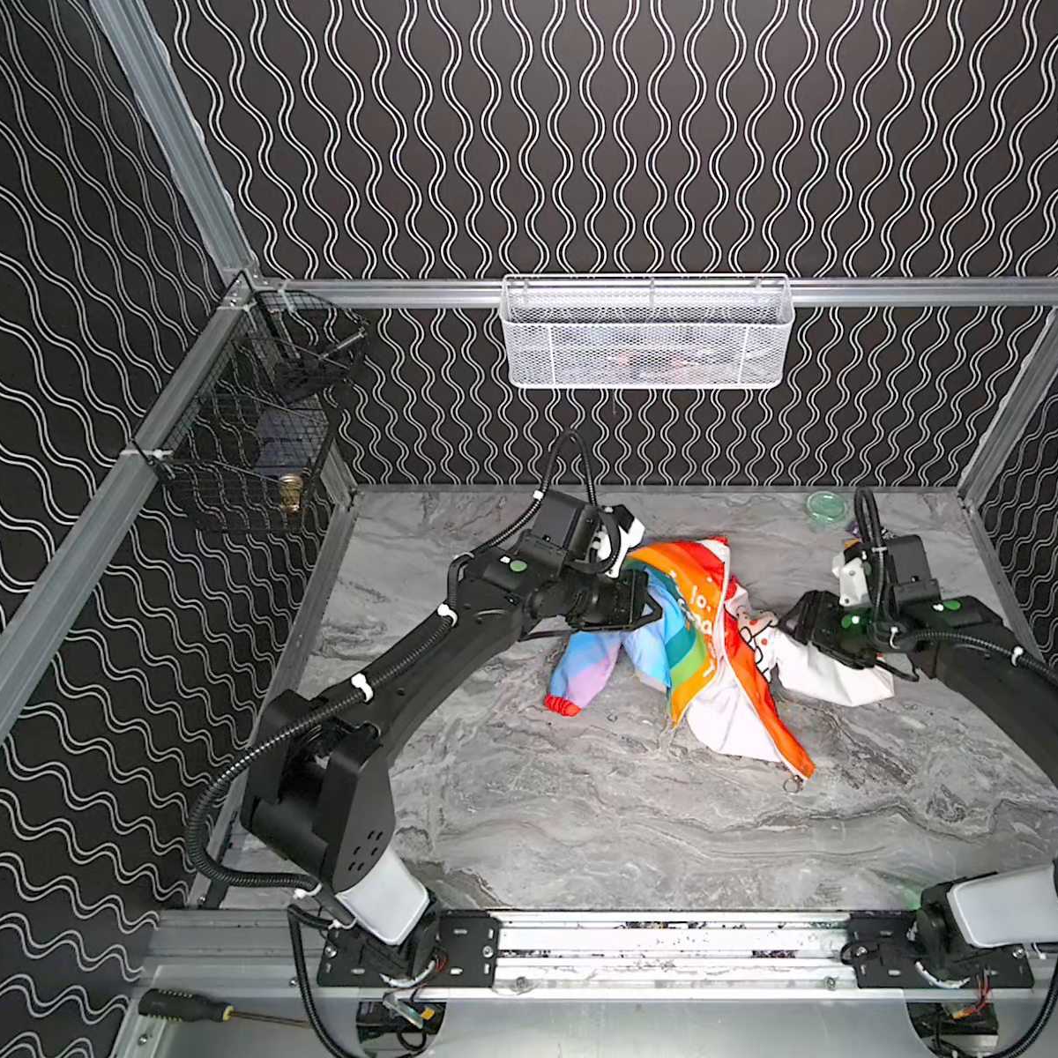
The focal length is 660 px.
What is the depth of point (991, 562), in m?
1.187
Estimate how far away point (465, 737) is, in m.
0.927
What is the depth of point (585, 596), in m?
0.699
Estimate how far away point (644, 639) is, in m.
0.797
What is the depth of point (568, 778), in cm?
88.7
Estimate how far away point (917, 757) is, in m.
0.906
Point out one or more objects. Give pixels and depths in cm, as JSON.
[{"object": "green round plastic lid", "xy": [824, 504], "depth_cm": 118.2}]
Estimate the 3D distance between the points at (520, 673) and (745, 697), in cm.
33.4
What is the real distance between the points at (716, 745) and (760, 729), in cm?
6.5
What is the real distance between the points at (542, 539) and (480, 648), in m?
0.145
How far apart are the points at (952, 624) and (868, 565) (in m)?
0.115
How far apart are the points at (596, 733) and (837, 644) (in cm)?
35.8
